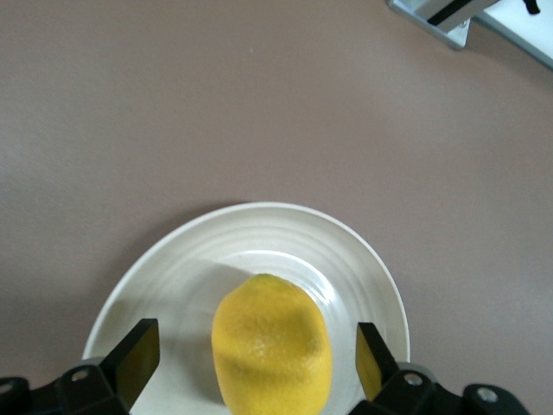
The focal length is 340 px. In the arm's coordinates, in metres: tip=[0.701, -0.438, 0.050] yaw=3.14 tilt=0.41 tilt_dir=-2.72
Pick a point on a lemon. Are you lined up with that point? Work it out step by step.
Lemon: pixel (270, 336)
Going straight down, the gripper lands at: (258, 337)
Error right in the picture: about 0.001 m
Error up in the picture: about 0.005 m
Picture right, in the arm's axes = (cos(yaw), sin(yaw)) = (cos(3.14), sin(3.14)) = (-1.000, 0.002)
Picture up, in the arm's axes = (-sin(yaw), cos(yaw)) = (-0.002, -1.000)
Move = error right * picture right + error up * picture up = 0.001 * (-1.000, 0.002) + 0.005 * (-0.002, -1.000) = (-0.001, -0.005) m
Target = tip + move = (0.701, -0.438) + (-0.001, -0.005) = (0.700, -0.443) m
Length of the move = sqrt((-0.001)^2 + (-0.005)^2) = 0.005 m
Lined up (within 0.02 m)? 0.005 < 0.02, so yes
